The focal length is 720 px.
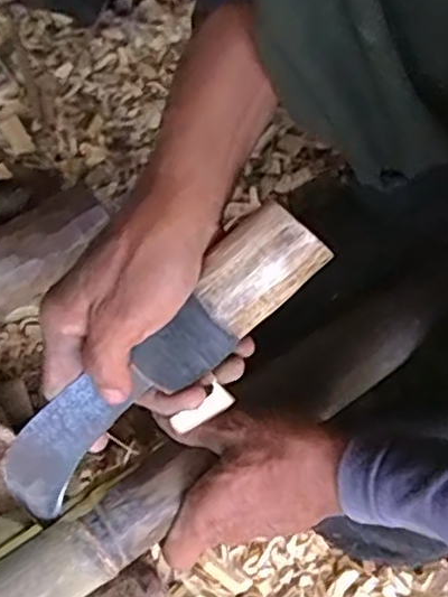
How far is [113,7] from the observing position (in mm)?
649

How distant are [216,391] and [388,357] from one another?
170mm

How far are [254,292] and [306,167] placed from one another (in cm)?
27.0

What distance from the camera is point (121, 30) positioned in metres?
0.649

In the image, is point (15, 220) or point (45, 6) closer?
point (15, 220)

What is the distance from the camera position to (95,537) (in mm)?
416

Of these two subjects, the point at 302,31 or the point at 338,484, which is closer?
the point at 302,31

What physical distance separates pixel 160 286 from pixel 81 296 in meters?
0.040

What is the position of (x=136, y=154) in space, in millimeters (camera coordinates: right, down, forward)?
(-74, -119, 608)

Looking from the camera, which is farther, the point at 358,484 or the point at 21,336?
the point at 21,336

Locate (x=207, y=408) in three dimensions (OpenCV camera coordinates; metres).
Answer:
(-0.009, 0.062, 0.402)

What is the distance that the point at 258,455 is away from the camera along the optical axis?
0.409 metres

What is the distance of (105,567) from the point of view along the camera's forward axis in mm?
421

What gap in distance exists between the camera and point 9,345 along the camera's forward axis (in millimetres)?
544

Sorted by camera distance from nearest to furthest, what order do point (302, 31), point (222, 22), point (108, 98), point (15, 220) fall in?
1. point (302, 31)
2. point (222, 22)
3. point (15, 220)
4. point (108, 98)

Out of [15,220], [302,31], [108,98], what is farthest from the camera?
[108,98]

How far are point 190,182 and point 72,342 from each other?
102mm

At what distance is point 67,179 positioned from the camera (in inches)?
23.25

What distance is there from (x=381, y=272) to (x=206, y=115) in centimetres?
22.5

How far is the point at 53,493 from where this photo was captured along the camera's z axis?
0.416 m

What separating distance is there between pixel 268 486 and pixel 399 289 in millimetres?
193

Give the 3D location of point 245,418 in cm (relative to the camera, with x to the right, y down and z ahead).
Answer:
(1.2, 7.0, 41.9)

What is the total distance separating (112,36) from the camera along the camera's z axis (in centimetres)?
65.0
